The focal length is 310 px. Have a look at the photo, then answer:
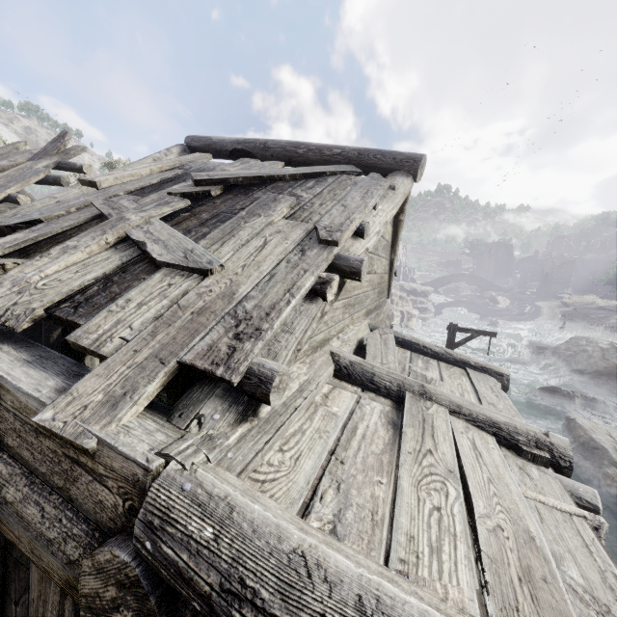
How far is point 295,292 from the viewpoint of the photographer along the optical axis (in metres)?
2.28

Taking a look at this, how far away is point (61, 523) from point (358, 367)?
7.94ft

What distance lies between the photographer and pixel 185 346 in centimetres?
185

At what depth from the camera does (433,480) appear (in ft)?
6.37

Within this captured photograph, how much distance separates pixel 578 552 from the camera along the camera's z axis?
177 cm

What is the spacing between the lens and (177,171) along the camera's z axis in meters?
4.96

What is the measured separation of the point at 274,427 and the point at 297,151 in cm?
519

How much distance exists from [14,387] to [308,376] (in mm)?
1837

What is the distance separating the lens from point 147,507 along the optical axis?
1.21 m

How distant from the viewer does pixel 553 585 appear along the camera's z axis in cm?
149

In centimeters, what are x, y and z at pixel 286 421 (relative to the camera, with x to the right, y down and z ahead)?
(-14, 74, 202)

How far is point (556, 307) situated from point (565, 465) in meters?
57.5

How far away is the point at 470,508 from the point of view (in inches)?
71.6

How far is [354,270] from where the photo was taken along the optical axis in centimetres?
270

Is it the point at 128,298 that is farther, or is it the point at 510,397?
the point at 510,397

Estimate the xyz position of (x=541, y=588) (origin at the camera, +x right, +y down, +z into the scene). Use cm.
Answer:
(110, 132, 146)

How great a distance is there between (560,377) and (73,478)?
88.1 feet

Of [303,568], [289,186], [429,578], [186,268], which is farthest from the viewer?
[289,186]

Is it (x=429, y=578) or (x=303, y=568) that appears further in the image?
(x=429, y=578)

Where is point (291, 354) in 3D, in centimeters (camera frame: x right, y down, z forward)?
(-12, 32, 214)

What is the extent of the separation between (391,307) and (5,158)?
1282 inches

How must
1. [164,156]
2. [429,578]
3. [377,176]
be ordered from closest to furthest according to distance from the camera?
[429,578], [377,176], [164,156]
